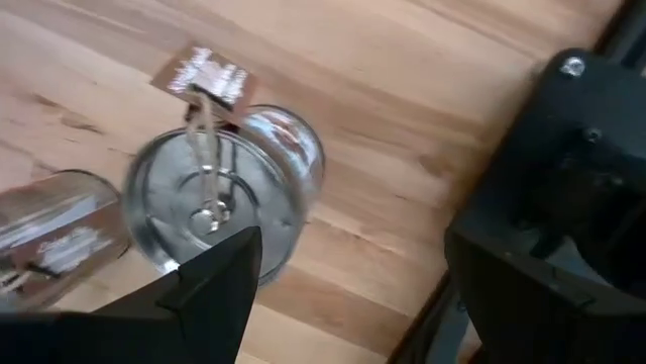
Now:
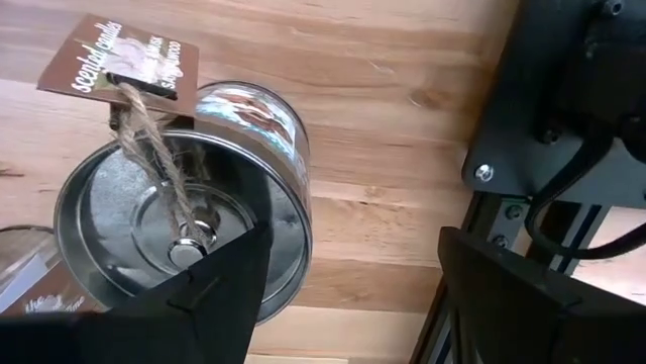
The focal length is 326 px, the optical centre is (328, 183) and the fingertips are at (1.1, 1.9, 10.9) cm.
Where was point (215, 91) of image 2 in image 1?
[263, 112]
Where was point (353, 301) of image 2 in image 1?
[326, 323]
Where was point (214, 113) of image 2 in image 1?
[256, 127]
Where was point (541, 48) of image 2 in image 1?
[527, 150]
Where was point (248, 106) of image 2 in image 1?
[283, 129]
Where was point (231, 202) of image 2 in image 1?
[247, 195]
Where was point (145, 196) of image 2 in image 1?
[190, 172]
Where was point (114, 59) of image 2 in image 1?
[200, 74]
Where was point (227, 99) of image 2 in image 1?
[270, 120]
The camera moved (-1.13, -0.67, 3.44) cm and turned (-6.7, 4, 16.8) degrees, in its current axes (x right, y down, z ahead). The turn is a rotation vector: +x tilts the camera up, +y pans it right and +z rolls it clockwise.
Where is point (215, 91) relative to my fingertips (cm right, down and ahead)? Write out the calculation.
Match in image 1: (263, 112)
Lens distortion: small
With the camera's turn undone = (263, 112) rotated by (6.7, -4, -16.8) degrees = (212, 96)
Shift in y = 96 - 91 = 5 px, too small to triangulate
Estimated depth ≈ 14.3 cm
Right of the camera = (x - centre x) × depth / focal length = (215 - 328) × 14.3 / 326 = -5.0 cm
Down from the camera = (y - centre y) × depth / focal length = (91 - 183) × 14.3 / 326 = -4.0 cm
From the fingertips = (right, down, depth) - fingertips = (-5.0, -4.0, 14.3) - (1.1, 1.9, 10.9) = (-6.1, -5.9, 3.4) cm
Between the fingers? no
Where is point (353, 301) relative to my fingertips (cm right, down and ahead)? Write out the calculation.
Match in image 1: (326, 323)
Lens distortion: small
With the camera's turn undone = (326, 323) rotated by (6.7, -4, -16.8) degrees = (338, 278)
Shift in y = 278 - 301 = -23 px
Pixels from centre = 278 - 183 = 95 px
Depth = (focal length × move down - pixels from centre × move ahead) / shift = (326 × (-0.67) - 95 × 3.44) / (-23) = (-218.42 - 326.8) / (-23) = -545.22 / (-23) = 23.7 cm
Right of the camera = (x - centre x) × depth / focal length = (353 - 328) × 23.7 / 326 = 1.8 cm
Down from the camera = (y - centre y) × depth / focal length = (301 - 183) × 23.7 / 326 = 8.6 cm
From the fingertips = (right, down, depth) - fingertips = (1.8, 8.6, 23.7) - (1.1, 1.9, 10.9) = (0.7, 6.7, 12.8) cm
Between the fingers? no
